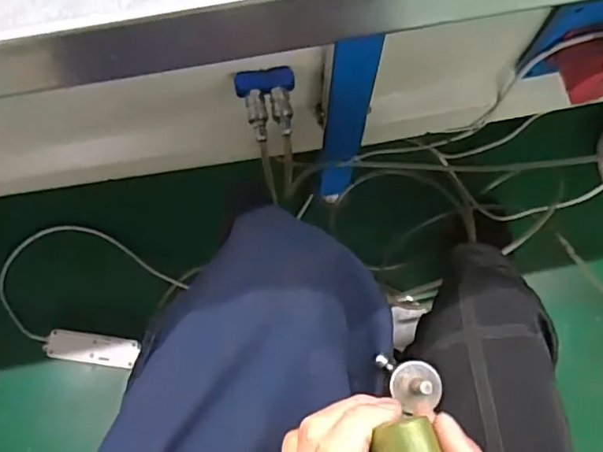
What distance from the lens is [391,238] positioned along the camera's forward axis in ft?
3.16

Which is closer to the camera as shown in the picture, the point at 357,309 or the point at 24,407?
the point at 357,309

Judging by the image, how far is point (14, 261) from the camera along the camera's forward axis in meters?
0.98

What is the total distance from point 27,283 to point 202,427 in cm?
75.8

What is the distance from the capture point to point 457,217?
91.2 cm

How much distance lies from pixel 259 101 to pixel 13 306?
640 mm

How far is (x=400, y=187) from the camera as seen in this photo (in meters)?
0.94

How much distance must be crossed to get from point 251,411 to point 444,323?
0.19m

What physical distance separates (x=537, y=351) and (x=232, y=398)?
24.6cm

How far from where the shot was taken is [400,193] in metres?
0.95

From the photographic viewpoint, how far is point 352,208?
3.181 ft

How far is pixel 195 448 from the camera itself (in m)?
0.37

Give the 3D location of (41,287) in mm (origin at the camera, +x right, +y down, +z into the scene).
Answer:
(-477, 113, 1032)

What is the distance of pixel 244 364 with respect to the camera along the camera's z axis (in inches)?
15.77

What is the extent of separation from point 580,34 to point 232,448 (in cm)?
58.8

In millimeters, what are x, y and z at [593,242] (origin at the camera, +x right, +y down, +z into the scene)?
(514, 30, 1017)

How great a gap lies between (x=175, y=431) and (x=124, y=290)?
0.84 metres

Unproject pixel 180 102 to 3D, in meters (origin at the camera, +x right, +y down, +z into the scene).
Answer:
(-0.156, -0.159, 0.732)

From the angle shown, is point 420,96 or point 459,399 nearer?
point 459,399

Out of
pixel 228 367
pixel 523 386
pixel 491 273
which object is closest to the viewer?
pixel 228 367

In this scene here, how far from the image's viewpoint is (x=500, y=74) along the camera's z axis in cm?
76.4

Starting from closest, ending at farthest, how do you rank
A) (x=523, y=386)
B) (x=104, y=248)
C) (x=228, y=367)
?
(x=228, y=367) < (x=523, y=386) < (x=104, y=248)

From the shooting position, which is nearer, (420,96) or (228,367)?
(228,367)
